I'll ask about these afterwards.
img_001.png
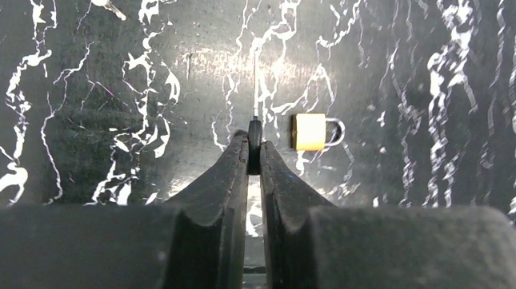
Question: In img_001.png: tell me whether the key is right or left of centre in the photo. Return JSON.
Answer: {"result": "left"}

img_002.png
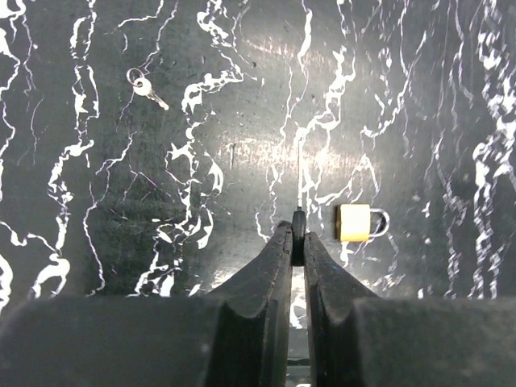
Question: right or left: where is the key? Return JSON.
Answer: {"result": "left"}

